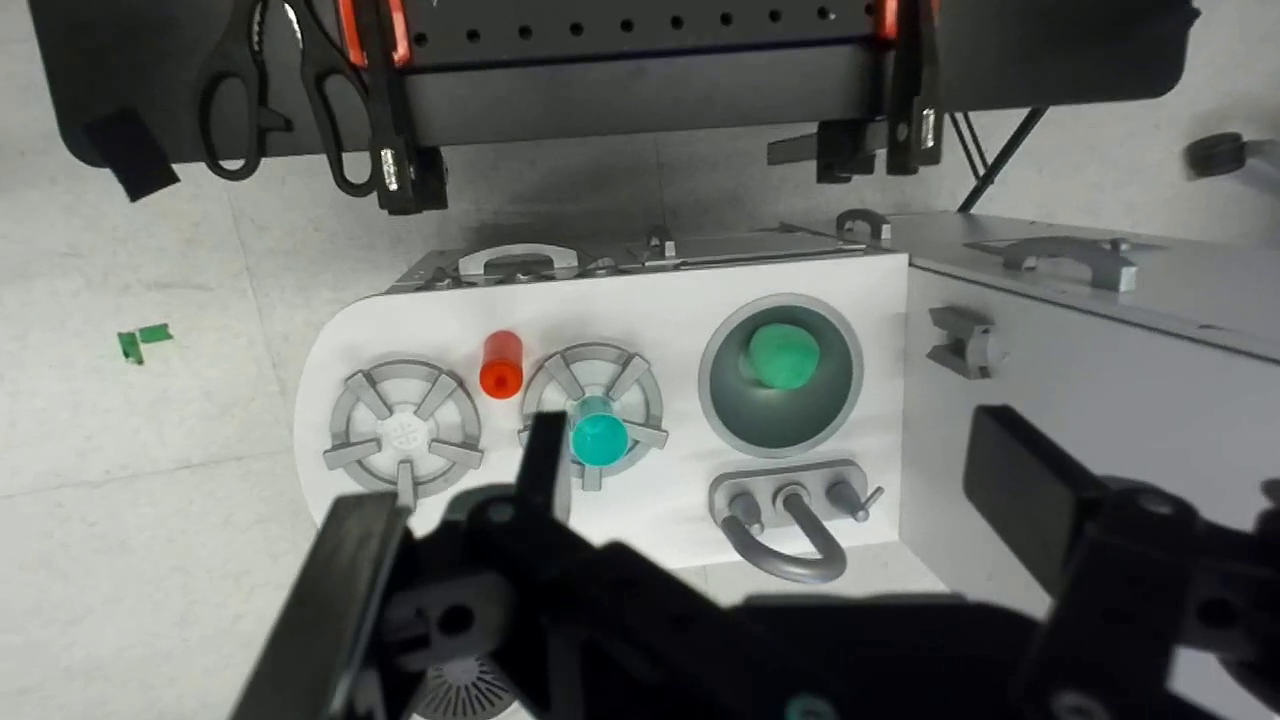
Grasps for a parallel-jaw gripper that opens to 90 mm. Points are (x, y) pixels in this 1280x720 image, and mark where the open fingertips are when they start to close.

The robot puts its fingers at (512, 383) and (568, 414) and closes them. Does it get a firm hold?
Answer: No

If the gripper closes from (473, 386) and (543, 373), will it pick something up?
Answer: Yes

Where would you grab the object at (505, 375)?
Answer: [[477, 353], [532, 389]]

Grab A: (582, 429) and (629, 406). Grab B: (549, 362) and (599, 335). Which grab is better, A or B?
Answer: A

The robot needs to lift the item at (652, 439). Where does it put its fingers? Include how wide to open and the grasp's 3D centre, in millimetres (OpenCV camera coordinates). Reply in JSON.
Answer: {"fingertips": [[579, 429], [630, 402]], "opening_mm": 52, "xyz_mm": [-32, 47, 637]}

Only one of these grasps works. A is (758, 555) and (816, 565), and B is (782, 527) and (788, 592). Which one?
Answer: B

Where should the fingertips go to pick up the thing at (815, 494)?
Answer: [[786, 587], [789, 533]]

